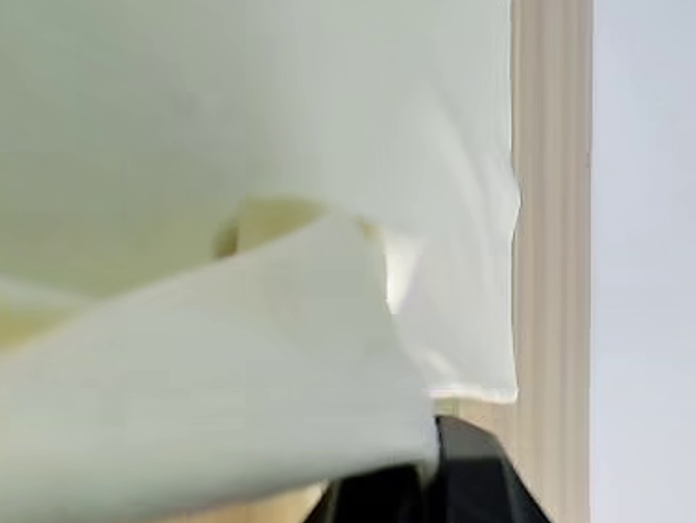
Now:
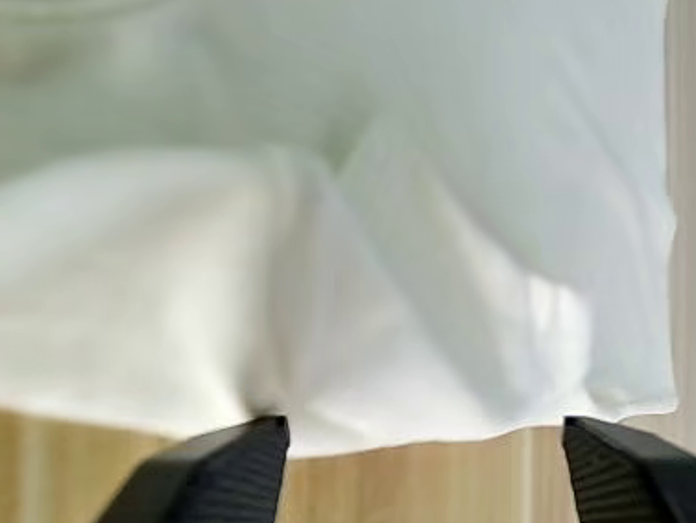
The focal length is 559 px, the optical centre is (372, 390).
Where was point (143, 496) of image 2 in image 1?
on the gripper
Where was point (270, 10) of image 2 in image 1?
out of view
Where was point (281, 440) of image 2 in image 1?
on the gripper
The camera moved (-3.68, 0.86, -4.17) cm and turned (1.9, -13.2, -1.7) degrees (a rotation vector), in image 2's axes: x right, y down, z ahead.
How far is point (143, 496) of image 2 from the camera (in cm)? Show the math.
Match in image 1: it moves with the camera, so can't triangulate
Estimated depth ≈ 6.5 cm
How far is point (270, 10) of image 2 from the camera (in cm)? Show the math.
Match in image 1: out of view, so can't triangulate
Estimated depth ≈ 12.7 cm
